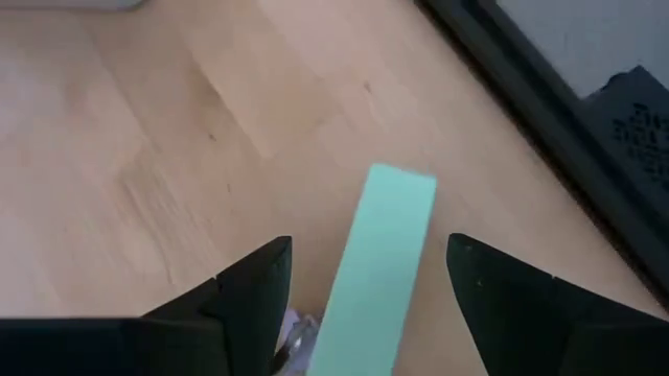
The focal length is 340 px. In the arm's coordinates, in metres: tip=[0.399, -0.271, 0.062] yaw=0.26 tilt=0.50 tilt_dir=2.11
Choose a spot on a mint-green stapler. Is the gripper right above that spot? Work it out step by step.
Mint-green stapler: at (377, 273)
Spot straight below the gripper: (371, 245)
Error right in the image ≈ 0.003 m
Error up in the image ≈ -0.010 m
Image right, in the arm's axes = (cos(yaw), sin(yaw)) = (cos(0.26), sin(0.26)) = (0.966, 0.257)
Image up, in the arm's axes = (-sin(yaw), cos(yaw)) = (-0.257, 0.966)
Move = error right × image right + error up × image up = 0.003 × (0.966, 0.257) + (-0.010) × (-0.257, 0.966) = (0.005, -0.009) m
New position = tip + move = (0.399, -0.271) + (0.005, -0.009) = (0.404, -0.280) m
Length of the move = √(0.005² + (-0.009)²) = 0.010 m
Lined up (within 0.02 m)? 0.010 < 0.02, so yes
